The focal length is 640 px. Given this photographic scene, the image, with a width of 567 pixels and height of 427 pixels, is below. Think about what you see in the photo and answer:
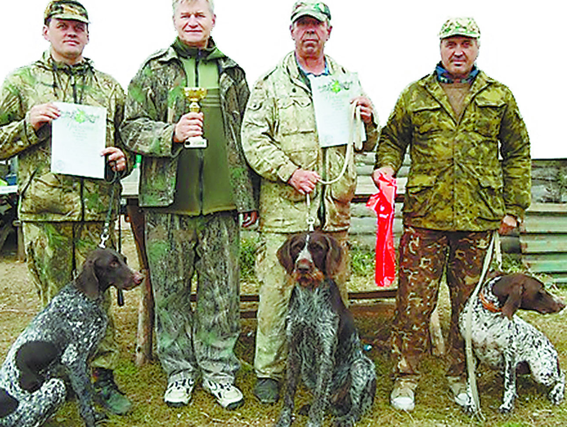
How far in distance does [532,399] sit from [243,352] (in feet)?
7.23

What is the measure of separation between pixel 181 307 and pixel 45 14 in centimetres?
185

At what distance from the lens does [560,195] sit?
27.9 ft

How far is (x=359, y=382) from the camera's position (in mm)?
3639

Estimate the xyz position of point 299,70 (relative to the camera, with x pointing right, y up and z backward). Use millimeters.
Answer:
(98, 848, -3820)

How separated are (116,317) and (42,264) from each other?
257cm

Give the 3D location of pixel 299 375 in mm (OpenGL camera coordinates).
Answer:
(94, -926, -3676)

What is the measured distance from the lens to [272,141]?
3.75 metres

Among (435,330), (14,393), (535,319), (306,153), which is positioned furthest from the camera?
(535,319)

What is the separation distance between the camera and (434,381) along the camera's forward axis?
4379mm

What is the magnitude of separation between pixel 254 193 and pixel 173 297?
0.79 m

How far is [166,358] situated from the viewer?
3.94m

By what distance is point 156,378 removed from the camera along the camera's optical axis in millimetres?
4492

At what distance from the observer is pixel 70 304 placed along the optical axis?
3.43 metres

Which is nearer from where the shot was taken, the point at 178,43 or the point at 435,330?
the point at 178,43

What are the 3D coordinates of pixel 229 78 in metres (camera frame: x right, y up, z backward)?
(-0.32, 0.80, -3.79)

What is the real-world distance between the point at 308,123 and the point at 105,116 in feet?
3.81

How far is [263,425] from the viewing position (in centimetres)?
367

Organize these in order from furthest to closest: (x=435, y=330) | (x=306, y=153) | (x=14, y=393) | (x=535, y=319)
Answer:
(x=535, y=319), (x=435, y=330), (x=306, y=153), (x=14, y=393)

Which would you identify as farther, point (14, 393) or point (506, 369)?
point (506, 369)

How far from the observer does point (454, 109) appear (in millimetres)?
3689

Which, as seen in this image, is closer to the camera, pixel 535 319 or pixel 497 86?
pixel 497 86

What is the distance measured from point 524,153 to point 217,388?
7.65 ft
